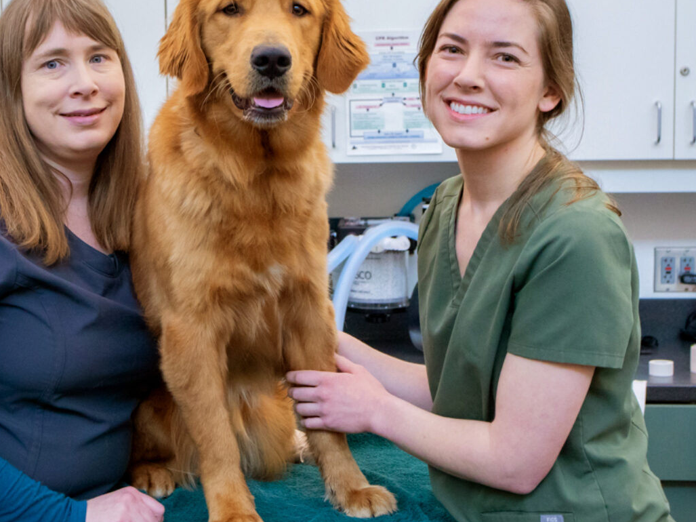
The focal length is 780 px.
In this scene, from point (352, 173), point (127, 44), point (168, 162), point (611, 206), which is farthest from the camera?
point (352, 173)

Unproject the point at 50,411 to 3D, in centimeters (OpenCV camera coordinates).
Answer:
(-46, 23, 116)

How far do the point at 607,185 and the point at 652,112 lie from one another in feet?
0.88

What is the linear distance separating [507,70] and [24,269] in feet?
2.42

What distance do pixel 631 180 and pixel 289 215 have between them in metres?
1.71

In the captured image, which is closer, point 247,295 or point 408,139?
point 247,295

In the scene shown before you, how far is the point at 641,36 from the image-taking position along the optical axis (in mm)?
2544

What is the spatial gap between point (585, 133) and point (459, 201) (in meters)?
1.46

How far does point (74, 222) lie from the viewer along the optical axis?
1.29 metres

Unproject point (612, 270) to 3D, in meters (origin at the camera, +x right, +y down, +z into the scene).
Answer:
(0.33, 0.01, 1.01)

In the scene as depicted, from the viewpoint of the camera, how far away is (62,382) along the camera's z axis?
1141mm

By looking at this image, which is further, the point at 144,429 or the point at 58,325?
the point at 144,429

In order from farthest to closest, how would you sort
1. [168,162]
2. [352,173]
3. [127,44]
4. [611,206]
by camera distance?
[352,173]
[127,44]
[168,162]
[611,206]

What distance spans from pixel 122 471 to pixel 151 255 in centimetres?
37

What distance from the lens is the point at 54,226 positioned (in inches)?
45.6

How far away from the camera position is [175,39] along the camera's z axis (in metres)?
1.32

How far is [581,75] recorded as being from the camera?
101 inches

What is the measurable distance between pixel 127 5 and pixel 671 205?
2.12 meters

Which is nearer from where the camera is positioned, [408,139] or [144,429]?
[144,429]

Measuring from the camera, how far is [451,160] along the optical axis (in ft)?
8.94

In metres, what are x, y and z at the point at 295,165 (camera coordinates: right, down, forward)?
(-0.09, -0.16, 1.32)

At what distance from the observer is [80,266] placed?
4.02 feet

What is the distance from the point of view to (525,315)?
103 centimetres
